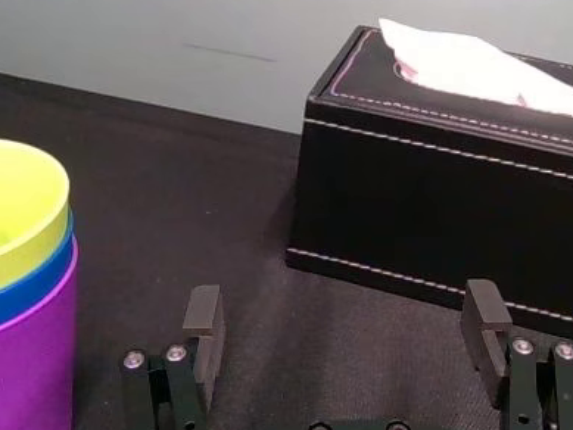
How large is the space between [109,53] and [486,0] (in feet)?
1.499

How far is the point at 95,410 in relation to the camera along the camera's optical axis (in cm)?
22.5

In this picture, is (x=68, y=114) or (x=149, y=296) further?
(x=68, y=114)

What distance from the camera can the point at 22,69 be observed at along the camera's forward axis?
0.783 meters

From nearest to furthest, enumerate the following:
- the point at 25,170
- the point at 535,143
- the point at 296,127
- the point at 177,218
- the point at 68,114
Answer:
the point at 25,170 → the point at 535,143 → the point at 177,218 → the point at 68,114 → the point at 296,127

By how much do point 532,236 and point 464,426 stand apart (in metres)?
0.085

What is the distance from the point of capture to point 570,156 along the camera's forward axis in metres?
0.227

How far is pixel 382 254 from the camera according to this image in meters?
0.281

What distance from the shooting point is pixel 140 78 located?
736 millimetres

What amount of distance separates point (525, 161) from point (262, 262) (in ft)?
0.455

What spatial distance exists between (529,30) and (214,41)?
1.157 ft

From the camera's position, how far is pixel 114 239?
1.011 feet

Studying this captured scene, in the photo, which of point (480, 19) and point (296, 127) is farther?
point (296, 127)

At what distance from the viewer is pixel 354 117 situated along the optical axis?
24.5 cm

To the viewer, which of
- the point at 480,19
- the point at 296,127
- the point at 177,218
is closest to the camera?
the point at 177,218

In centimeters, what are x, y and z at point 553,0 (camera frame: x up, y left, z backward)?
(21.5, -26.7, -55.6)

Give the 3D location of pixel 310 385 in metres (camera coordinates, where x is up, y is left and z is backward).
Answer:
(-0.070, -0.010, -0.243)

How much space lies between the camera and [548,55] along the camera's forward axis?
0.587 meters

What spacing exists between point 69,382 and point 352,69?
0.604 feet

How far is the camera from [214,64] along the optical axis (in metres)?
0.695

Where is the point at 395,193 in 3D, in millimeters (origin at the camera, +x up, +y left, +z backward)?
(10, -49, -260)

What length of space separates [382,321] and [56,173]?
16.8 centimetres

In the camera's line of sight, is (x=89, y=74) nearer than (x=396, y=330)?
No
